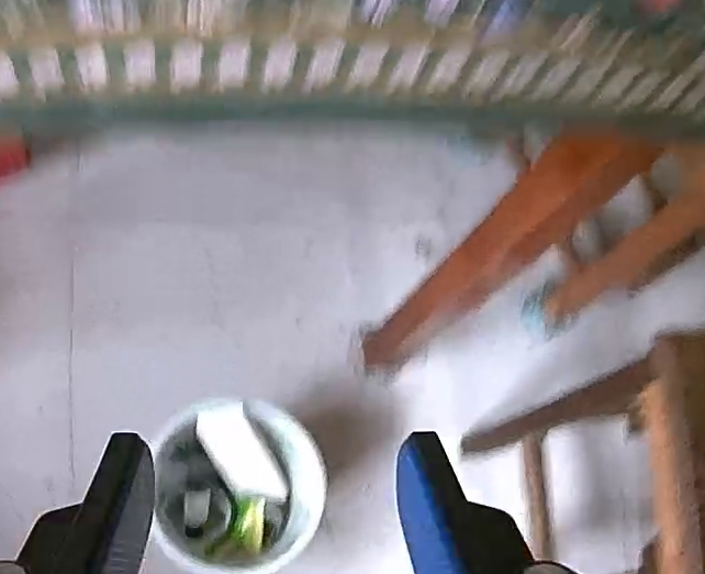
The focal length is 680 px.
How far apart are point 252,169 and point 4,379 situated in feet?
1.50

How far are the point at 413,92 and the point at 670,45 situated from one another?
0.12 meters

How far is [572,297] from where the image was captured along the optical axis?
894mm

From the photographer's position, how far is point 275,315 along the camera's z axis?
89.7cm

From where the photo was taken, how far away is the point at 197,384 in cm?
83.5

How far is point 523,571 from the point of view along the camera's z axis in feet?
0.26

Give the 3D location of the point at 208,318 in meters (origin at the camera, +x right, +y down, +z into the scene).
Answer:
(-0.188, 0.041, 0.869)

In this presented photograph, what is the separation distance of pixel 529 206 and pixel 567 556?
2.052 feet

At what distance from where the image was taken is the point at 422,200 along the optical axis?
1.03 m

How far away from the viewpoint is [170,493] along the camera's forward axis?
680 millimetres

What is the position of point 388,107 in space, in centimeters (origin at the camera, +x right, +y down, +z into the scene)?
(1.6, -7.5, 27.7)

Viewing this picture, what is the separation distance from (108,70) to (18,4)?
0.155ft

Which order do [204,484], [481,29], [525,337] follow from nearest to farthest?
[481,29], [204,484], [525,337]

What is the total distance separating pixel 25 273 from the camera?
2.688ft

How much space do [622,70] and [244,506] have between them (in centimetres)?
59.5

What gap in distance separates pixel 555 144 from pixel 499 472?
0.58 metres

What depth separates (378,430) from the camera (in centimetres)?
87.9

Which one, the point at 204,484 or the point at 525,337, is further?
the point at 525,337

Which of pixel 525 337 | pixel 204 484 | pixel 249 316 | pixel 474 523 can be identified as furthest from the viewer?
pixel 525 337

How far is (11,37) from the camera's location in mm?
198

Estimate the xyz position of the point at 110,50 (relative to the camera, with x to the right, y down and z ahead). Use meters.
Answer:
(-0.084, -0.084, 0.217)

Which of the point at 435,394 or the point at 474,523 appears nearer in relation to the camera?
the point at 474,523

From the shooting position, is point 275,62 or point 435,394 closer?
point 275,62
